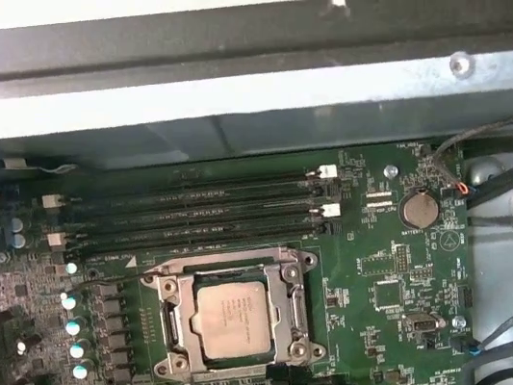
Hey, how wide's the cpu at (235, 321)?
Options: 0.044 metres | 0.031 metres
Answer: 0.044 metres
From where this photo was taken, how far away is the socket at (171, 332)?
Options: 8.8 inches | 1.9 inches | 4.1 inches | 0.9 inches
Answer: 8.8 inches
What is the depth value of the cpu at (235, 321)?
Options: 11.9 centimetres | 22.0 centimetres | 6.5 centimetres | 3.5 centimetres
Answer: 22.0 centimetres
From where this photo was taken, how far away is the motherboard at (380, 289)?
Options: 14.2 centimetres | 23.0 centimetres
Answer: 23.0 centimetres
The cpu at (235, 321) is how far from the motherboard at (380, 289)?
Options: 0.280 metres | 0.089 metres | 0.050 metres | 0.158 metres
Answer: 0.089 metres
